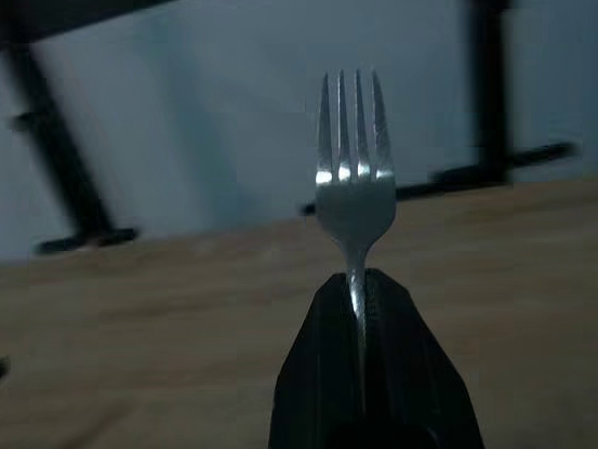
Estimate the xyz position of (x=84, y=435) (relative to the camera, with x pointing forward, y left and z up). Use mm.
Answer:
(282, 137, -135)

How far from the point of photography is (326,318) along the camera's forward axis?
83mm

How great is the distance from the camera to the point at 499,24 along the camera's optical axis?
65.8 cm

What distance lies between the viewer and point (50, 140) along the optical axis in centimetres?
77.4

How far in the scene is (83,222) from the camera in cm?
82.6

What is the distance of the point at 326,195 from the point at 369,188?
1.1cm

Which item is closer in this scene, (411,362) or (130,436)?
(411,362)

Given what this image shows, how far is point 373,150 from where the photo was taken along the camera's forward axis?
121 mm

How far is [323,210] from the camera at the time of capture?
0.373 ft

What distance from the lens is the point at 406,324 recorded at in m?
0.080

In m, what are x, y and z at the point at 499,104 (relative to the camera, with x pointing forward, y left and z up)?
(0.709, -0.326, 0.196)

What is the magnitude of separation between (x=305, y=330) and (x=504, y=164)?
0.768m

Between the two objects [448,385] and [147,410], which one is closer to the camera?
[448,385]

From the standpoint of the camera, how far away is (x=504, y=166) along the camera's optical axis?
0.754m

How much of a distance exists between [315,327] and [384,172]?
0.162 feet

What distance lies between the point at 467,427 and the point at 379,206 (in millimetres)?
59

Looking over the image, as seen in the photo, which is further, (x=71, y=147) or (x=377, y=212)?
(x=71, y=147)

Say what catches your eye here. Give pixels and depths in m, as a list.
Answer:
- silver fork (354, 180): 0.113 m
